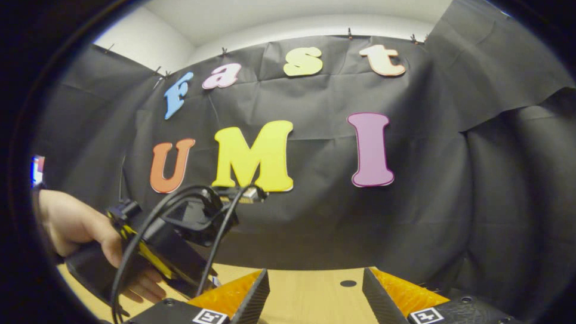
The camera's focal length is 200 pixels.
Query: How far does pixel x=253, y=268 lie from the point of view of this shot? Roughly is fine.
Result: approximately 25 inches
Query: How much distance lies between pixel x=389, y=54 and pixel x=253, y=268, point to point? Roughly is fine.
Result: approximately 51 inches
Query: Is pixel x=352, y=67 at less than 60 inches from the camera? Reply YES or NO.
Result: YES
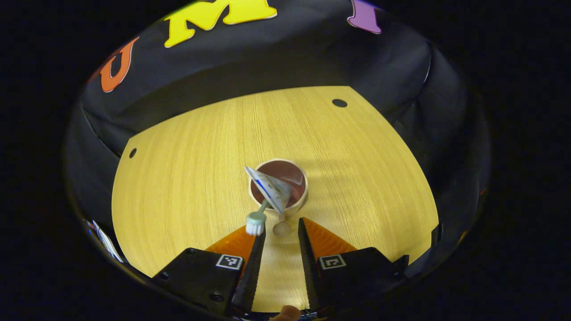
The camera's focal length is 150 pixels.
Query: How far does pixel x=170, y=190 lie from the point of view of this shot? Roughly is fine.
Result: approximately 9 inches
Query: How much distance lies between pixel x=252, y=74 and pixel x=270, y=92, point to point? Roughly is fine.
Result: approximately 3 inches
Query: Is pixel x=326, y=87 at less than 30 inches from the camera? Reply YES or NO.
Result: YES
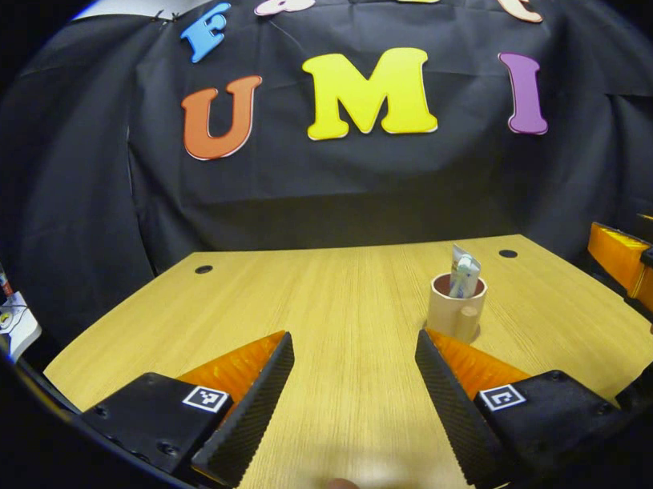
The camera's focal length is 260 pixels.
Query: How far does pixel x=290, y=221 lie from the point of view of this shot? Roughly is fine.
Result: approximately 22 inches
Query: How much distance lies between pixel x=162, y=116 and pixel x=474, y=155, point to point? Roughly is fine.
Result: approximately 30 inches
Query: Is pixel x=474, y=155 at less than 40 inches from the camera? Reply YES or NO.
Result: YES
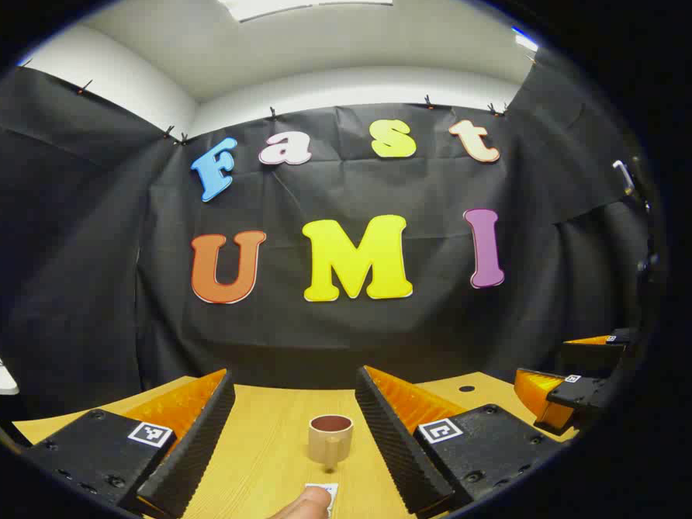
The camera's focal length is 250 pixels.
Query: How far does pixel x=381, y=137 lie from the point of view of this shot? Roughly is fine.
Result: approximately 35 inches
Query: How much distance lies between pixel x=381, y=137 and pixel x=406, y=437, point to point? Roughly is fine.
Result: approximately 41 inches
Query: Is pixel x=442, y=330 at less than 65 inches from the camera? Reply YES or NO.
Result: YES
